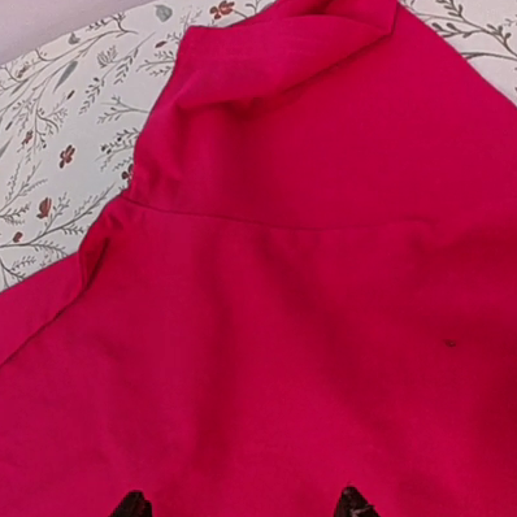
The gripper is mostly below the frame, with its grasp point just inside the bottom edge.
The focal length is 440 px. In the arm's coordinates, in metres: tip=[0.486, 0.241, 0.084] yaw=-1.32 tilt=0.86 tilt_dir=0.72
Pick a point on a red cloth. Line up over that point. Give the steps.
Red cloth: pixel (340, 285)
Where the gripper would land: (329, 469)
Offset right in the image ≈ 0.008 m
Offset up in the image ≈ 0.071 m
Image right, in the arm's axes = (cos(yaw), sin(yaw)) = (cos(-1.32), sin(-1.32)) = (0.248, -0.969)
Image up, in the arm's axes = (-sin(yaw), cos(yaw)) = (0.969, 0.248)
Move = offset right * image right + offset up * image up = 0.008 * (0.248, -0.969) + 0.071 * (0.969, 0.248) = (0.071, 0.010) m
New position = tip + move = (0.486, 0.241) + (0.071, 0.010) = (0.557, 0.251) m
Length of the move = sqrt(0.071^2 + 0.010^2) = 0.072 m
Lined up before the move (within 0.02 m)? 0.072 >= 0.02, so no
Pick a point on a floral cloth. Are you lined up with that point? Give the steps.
Floral cloth: pixel (8, 168)
Where the gripper would land: (329, 469)
Offset right in the image ≈ -0.250 m
Offset up in the image ≈ 0.213 m
Image right, in the arm's axes = (cos(yaw), sin(yaw)) = (cos(-1.32), sin(-1.32)) = (0.248, -0.969)
Image up, in the arm's axes = (-sin(yaw), cos(yaw)) = (0.969, 0.248)
Move = offset right * image right + offset up * image up = -0.250 * (0.248, -0.969) + 0.213 * (0.969, 0.248) = (0.144, 0.295) m
New position = tip + move = (0.486, 0.241) + (0.144, 0.295) = (0.630, 0.536) m
Length of the move = sqrt(0.144^2 + 0.295^2) = 0.328 m
Lined up (within 0.02 m)? 0.328 >= 0.02, so no
